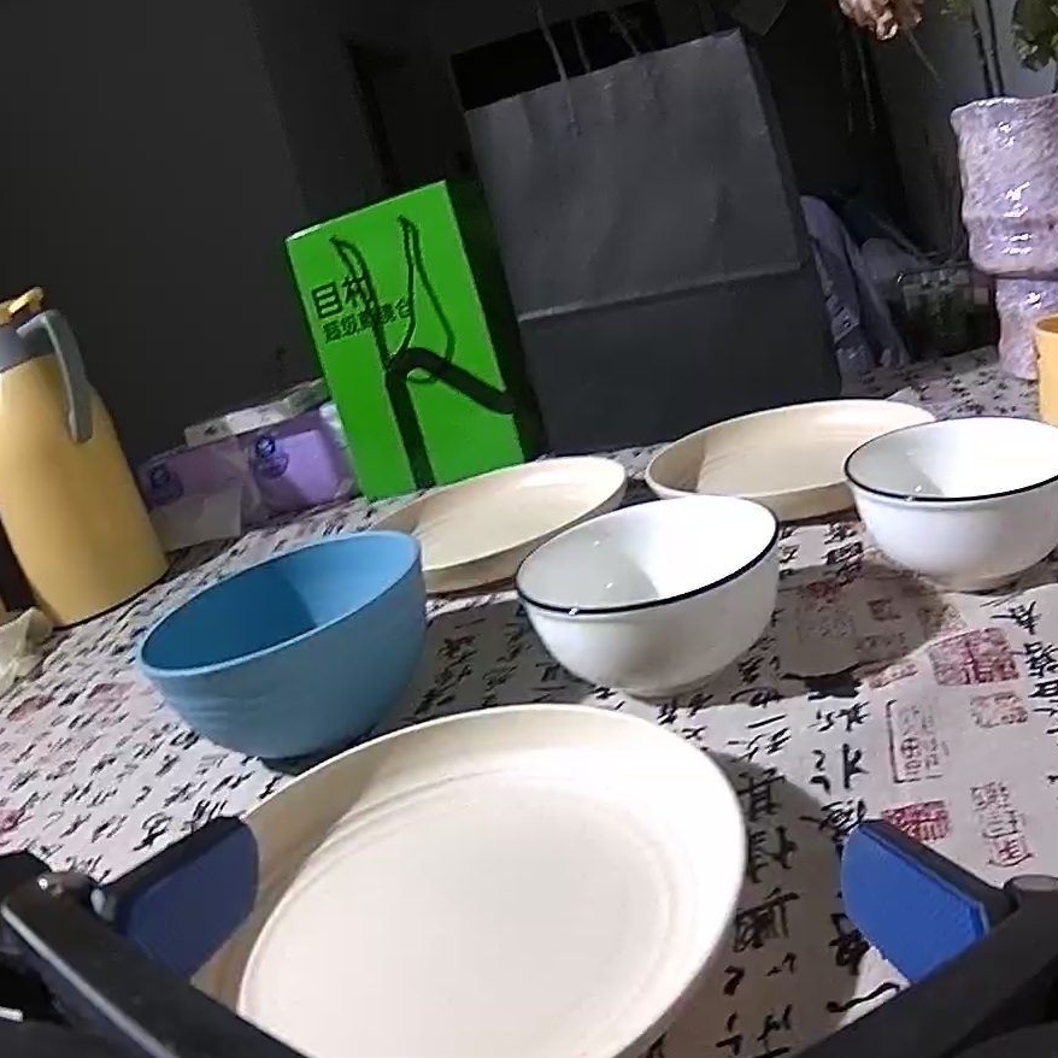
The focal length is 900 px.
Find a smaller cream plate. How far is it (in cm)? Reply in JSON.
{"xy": [480, 524], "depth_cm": 68.1}
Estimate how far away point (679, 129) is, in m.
0.641
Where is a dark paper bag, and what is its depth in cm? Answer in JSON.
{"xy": [641, 193], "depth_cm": 67.9}
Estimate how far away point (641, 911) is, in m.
0.270
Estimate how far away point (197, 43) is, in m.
2.588
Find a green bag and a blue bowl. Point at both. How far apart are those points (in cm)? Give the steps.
Green bag: pixel (413, 329), depth ~ 79.0 cm
Blue bowl: pixel (299, 650), depth ~ 36.3 cm
Gap across the image ~ 27.8 cm
Depth gap = 79.0 - 36.3 = 42.7 cm
Distance = sqrt(gap across the image**2 + depth gap**2) = sqrt(27.8**2 + 42.7**2) = 51.0 cm
